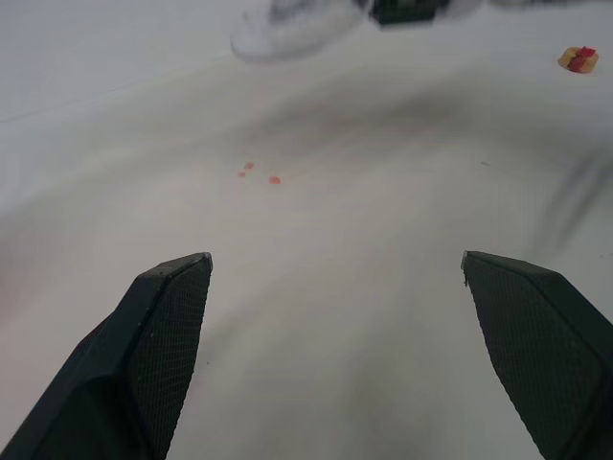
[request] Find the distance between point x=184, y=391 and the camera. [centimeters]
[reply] Close to 8.2 cm.
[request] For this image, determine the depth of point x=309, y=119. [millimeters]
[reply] Maybe 283 mm.
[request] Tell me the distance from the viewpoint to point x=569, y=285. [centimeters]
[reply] Roughly 7.4 cm from the viewpoint.
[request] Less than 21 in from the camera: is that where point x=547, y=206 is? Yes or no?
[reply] Yes.
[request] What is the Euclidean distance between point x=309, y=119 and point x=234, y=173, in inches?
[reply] 3.1 in or so.
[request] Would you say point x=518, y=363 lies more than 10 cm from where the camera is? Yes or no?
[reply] No.
